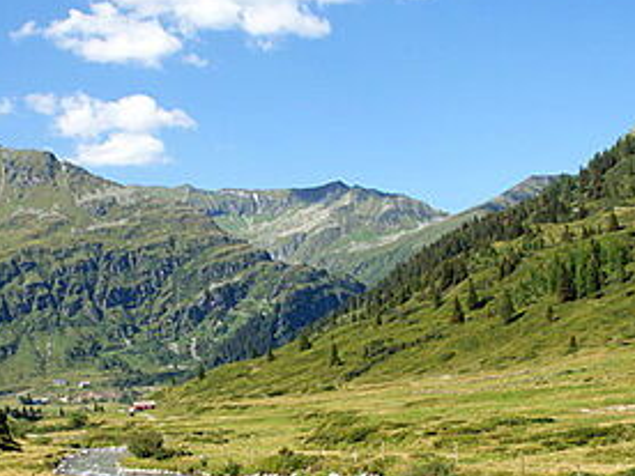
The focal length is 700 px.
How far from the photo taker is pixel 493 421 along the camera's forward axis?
268 feet

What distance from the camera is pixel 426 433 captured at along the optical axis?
266 ft

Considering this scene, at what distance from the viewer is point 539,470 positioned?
52.7m

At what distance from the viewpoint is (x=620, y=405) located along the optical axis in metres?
84.4

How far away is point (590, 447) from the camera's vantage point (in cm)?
6184
